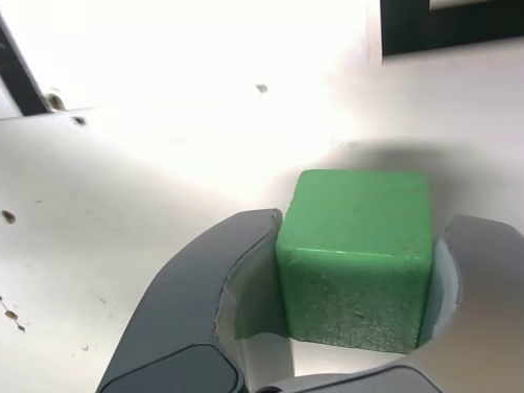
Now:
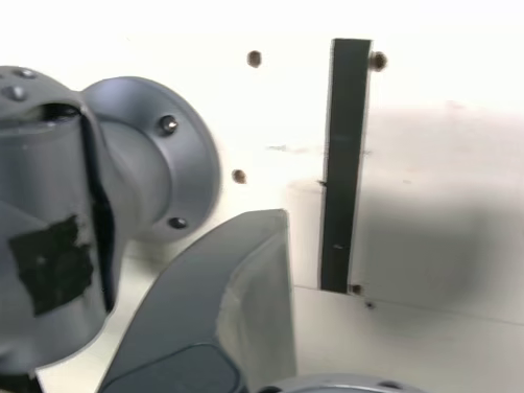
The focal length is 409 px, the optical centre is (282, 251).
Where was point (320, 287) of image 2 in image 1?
[23, 113]
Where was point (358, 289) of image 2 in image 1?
[56, 101]
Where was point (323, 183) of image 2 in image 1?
out of view
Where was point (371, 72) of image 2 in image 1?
out of view
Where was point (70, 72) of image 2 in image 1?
out of view
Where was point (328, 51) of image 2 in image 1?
out of view
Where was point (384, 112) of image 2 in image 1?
out of view
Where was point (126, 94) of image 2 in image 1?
out of view
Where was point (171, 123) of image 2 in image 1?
out of view
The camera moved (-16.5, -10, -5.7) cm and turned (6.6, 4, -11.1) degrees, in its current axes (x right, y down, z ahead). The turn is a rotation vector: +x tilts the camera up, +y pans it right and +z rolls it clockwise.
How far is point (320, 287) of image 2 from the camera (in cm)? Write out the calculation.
In image 1: (23, 113)
Lens distortion: small
With the camera's turn undone = (23, 113) rotated by (-6.6, -4, 11.1) degrees = (20, 109)
Shift in x = 20 - 320 = -300 px
Pixels from centre = 20 - 282 = -262 px
Depth = (focal length * move right - pixels from centre * move ahead) / shift = (409 * (-16.5) - (-262) * (-5.7)) / (-300) = (-6748.5 - 1493.4) / (-300) = -8241.9 / (-300) = 27.5 cm
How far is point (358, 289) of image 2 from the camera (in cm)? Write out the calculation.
In image 1: (56, 101)
Lens distortion: small
With the camera's turn undone = (56, 101) rotated by (-6.6, -4, 11.1) degrees = (57, 105)
Shift in x = 57 - 358 = -301 px
Pixels from centre = 57 - 282 = -225 px
Depth = (focal length * move right - pixels from centre * move ahead) / shift = (409 * (-16.5) - (-225) * (-5.7)) / (-301) = (-6748.5 - 1282.5) / (-301) = -8031 / (-301) = 26.7 cm
